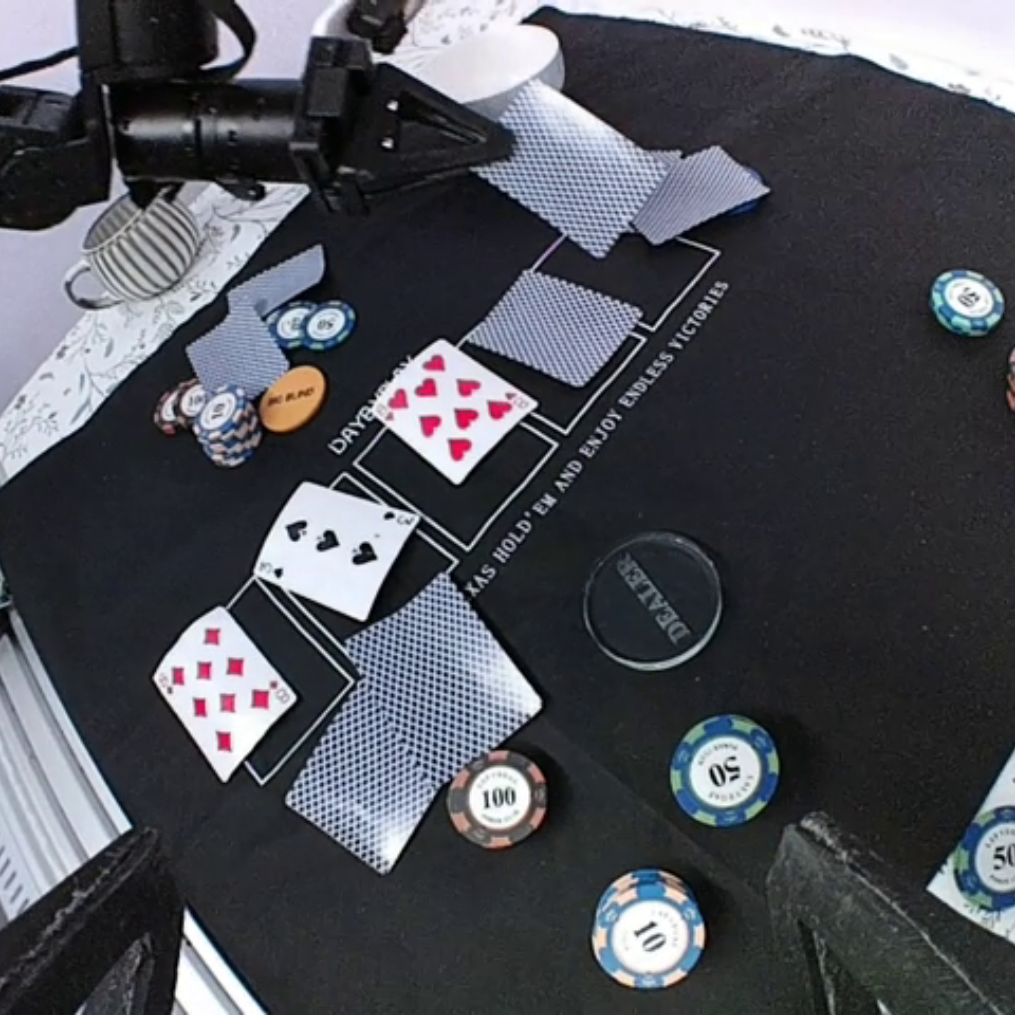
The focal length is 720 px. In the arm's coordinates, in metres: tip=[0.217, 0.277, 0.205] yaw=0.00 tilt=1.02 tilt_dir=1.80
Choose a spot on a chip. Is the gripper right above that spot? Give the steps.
Chip: at (1003, 857)
Spot straight below the gripper: (648, 877)
Error right in the picture ~ 0.138 m
Error up in the picture ~ -0.019 m, ignoring height (the point only appears above the landing spot because of the viewpoint)
Picture right, in the arm's axes = (cos(yaw), sin(yaw)) = (cos(0.00), sin(0.00)) = (1.000, 0.000)
Picture up, in the arm's axes = (-sin(yaw), cos(yaw)) = (0.000, 1.000)
Move = error right * picture right + error up * picture up = 0.138 * (1.000, 0.000) + (-0.019) * (0.000, 1.000) = (0.138, -0.019) m
New position = tip + move = (0.217, 0.277) + (0.138, -0.019) = (0.355, 0.258) m
Length of the move = sqrt(0.138**2 + (-0.019)**2) = 0.139 m
Lined up (within 0.02 m)? 0.139 >= 0.02, so no
